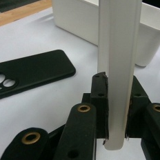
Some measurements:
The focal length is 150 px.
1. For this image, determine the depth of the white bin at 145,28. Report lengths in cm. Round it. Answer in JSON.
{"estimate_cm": 25}
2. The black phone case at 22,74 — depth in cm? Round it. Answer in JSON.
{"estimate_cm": 27}
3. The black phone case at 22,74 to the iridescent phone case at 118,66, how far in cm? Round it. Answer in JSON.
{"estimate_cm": 24}
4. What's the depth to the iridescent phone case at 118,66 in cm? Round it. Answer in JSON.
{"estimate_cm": 6}
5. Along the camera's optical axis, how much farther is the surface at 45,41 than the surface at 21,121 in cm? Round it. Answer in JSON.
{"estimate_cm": 13}
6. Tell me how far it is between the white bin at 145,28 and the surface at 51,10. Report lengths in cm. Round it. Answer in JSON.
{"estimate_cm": 32}
